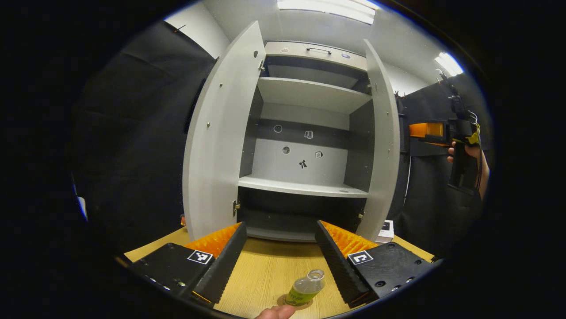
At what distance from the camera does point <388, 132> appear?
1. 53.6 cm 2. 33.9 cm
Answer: 2
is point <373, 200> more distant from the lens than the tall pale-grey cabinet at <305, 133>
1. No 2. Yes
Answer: 1
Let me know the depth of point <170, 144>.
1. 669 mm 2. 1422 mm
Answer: 1
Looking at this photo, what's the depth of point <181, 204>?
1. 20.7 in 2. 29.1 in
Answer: 2
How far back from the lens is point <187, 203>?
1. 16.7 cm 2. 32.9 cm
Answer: 1
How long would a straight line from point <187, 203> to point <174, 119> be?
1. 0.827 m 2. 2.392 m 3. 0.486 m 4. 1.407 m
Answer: 1
